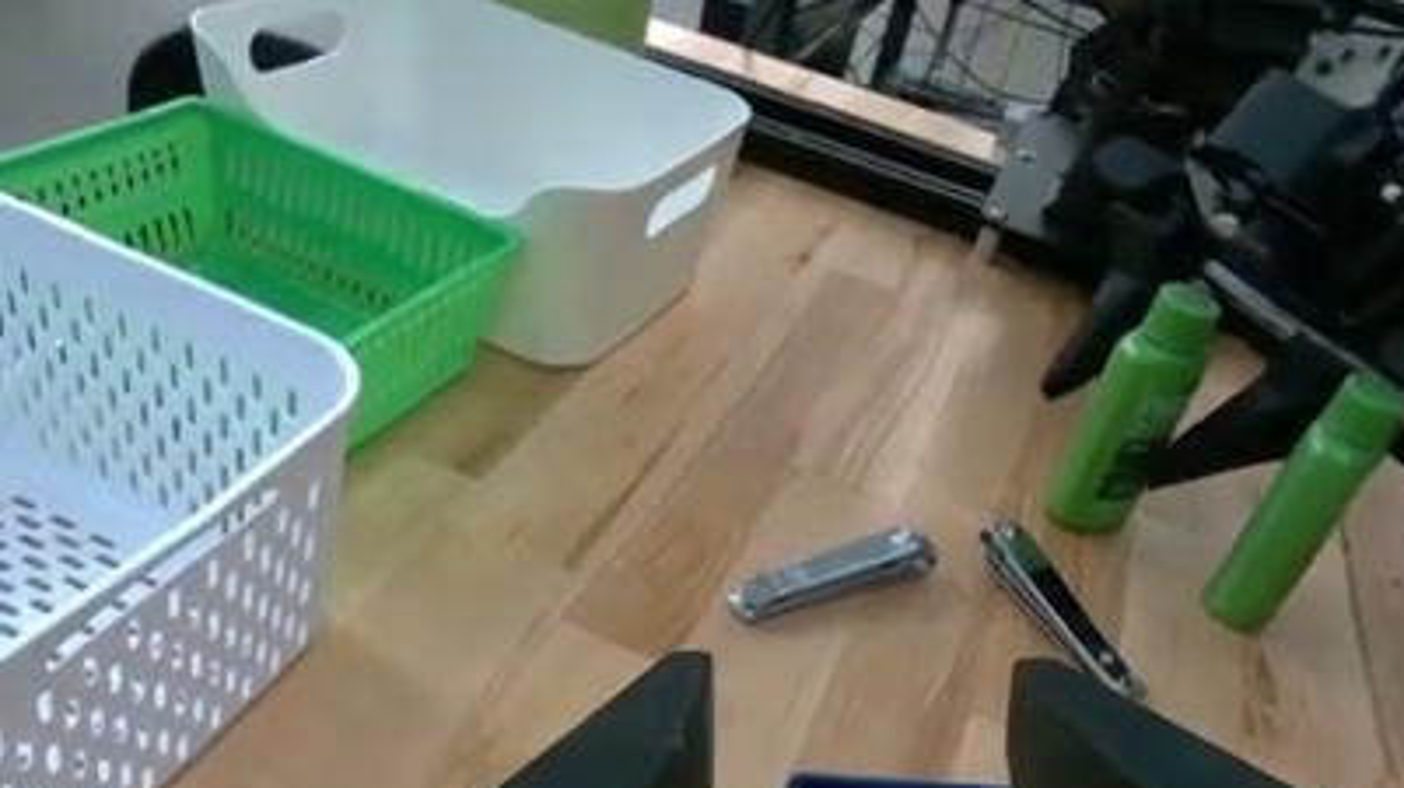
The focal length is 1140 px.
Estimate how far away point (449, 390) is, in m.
0.42
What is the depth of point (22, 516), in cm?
32.6
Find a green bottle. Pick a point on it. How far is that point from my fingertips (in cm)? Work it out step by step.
Where the fingertips would meet: at (869, 726), depth ≈ 11.0 cm
Green bottle: at (1157, 365), depth ≈ 39.9 cm
Forward = object depth - fingertip depth = 39.9 - 11.0 = 28.9 cm
Right of the fingertips ≈ 12.8 cm
Down from the fingertips ≈ -7.6 cm
Straight-line distance = sqrt(forward^2 + right^2 + down^2) = sqrt(28.9^2 + 12.8^2 + (-7.6)^2) = 32.5 cm
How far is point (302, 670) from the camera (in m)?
0.31
